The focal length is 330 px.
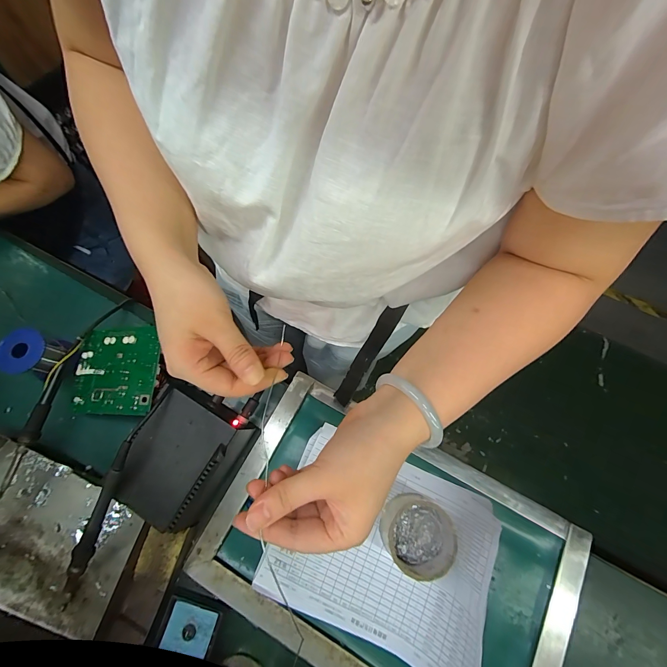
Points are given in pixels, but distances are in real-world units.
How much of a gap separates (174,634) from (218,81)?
21.99 inches

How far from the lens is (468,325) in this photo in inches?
10.39

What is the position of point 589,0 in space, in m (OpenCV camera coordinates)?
(0.095, -0.124, 0.122)

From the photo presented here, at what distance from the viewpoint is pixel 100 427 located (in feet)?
1.59

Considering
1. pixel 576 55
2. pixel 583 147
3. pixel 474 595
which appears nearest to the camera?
pixel 576 55

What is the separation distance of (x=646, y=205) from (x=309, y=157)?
17.7cm

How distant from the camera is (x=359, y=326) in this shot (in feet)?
1.40

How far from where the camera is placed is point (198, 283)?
24.6 cm

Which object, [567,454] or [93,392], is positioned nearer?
[93,392]

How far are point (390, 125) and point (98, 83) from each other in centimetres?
26.3

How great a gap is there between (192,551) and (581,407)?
1.48 meters

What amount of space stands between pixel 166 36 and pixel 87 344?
0.45 metres

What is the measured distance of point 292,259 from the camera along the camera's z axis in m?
0.24

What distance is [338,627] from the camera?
1.332ft

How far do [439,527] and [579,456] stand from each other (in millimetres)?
1177

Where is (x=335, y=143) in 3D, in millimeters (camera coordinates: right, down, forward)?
(1, -106, 183)

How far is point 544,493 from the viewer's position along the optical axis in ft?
4.07

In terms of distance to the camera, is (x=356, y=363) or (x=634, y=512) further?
(x=634, y=512)

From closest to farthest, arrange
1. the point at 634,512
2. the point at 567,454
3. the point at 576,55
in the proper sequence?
the point at 576,55
the point at 634,512
the point at 567,454

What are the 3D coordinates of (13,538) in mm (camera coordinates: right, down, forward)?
(-413, 264, 425)

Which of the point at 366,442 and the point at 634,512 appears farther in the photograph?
the point at 634,512

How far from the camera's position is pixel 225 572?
0.43m

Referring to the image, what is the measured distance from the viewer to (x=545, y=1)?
0.13 metres
